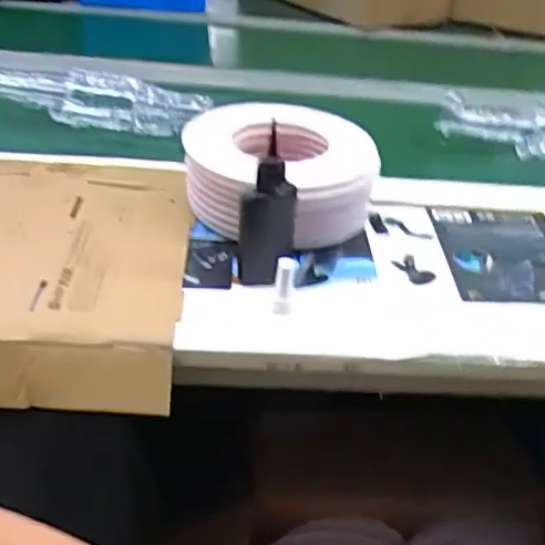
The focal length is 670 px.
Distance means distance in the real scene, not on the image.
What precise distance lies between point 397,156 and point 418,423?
1.204 ft

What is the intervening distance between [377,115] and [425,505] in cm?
55.1

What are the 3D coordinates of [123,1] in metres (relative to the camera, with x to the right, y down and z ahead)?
(-0.291, -0.526, 1.400)

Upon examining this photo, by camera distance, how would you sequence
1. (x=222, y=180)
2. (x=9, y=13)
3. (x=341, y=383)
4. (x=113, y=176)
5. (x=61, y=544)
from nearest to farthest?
(x=61, y=544) < (x=341, y=383) < (x=222, y=180) < (x=113, y=176) < (x=9, y=13)

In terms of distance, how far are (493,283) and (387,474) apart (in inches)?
13.14

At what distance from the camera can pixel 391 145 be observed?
0.939m

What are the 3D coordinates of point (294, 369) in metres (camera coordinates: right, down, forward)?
(0.018, 0.082, 0.548)

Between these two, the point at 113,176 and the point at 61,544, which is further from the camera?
the point at 113,176

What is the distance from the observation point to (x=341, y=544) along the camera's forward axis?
802 mm

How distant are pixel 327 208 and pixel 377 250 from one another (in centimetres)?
7.3

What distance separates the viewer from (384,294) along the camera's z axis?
640mm

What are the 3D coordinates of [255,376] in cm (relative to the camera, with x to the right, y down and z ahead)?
(-1.4, 9.0, 56.2)

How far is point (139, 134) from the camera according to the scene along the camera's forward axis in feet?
2.942

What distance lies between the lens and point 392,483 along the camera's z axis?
85.1 cm

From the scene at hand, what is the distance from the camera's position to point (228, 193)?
25.43 inches

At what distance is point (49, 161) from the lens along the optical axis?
794 millimetres

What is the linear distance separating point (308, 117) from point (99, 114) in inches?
10.77

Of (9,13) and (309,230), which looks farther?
(9,13)

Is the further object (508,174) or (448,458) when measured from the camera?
(508,174)

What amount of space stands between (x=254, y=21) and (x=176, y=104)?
682 millimetres

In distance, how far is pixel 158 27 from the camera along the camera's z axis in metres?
1.407

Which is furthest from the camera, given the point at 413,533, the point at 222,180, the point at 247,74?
the point at 247,74

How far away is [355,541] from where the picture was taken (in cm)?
81.2
